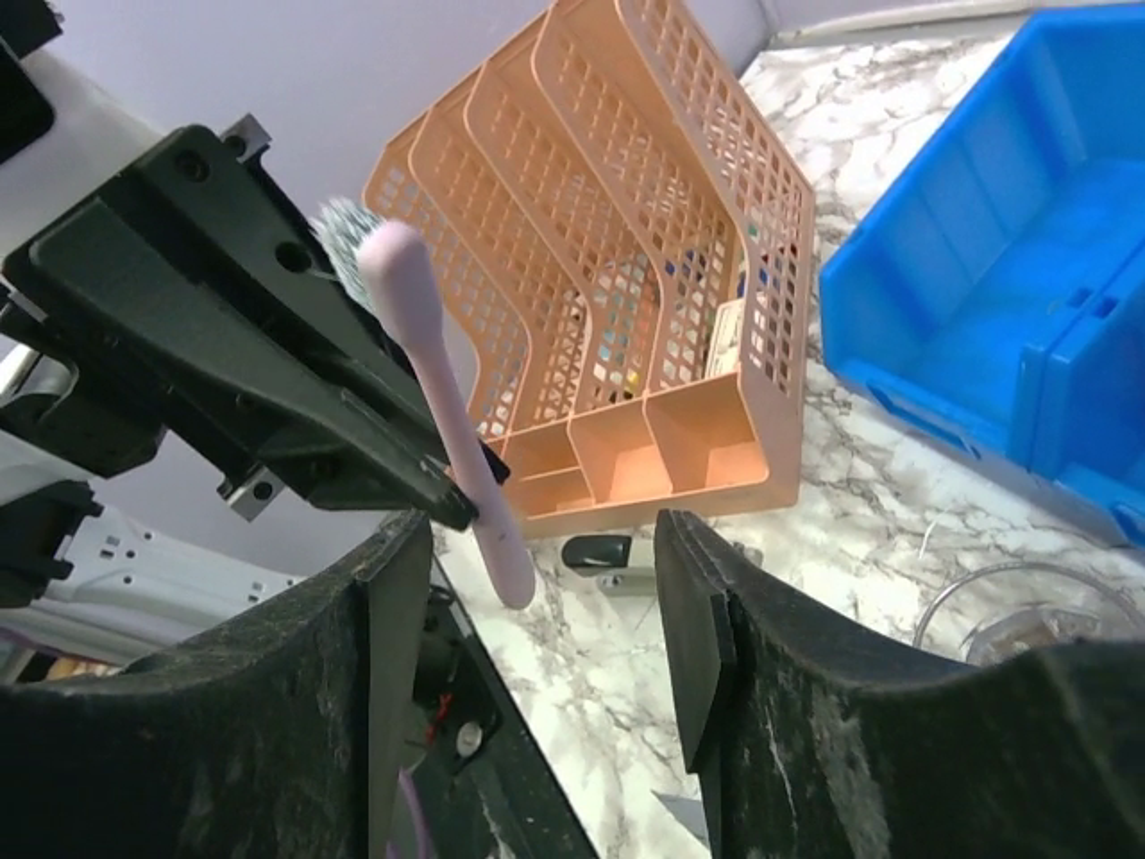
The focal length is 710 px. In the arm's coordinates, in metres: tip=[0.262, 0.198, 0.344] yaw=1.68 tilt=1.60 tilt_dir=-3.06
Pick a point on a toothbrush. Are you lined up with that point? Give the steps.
Toothbrush: at (396, 267)
Where the gripper would land if it went straight down: (1003, 808)
Offset right in the image ~ 0.028 m, ignoring height (the point only appears left of the landing spot because of the viewpoint)
Offset up in the image ~ -0.002 m
Image right, in the arm's axes = (cos(yaw), sin(yaw)) = (cos(1.68), sin(1.68)) = (-0.109, 0.994)
Image up, in the arm's axes = (-sin(yaw), cos(yaw)) = (-0.994, -0.109)
Move = offset right * image right + offset up * image up = 0.028 * (-0.109, 0.994) + (-0.002) * (-0.994, -0.109) = (-0.001, 0.028) m
Target = tip + move = (0.262, 0.198) + (-0.001, 0.028) = (0.261, 0.226) m
Distance to move = sqrt((-0.001)**2 + 0.028**2) = 0.028 m
Lined up (within 0.02 m)? 0.028 >= 0.02, so no
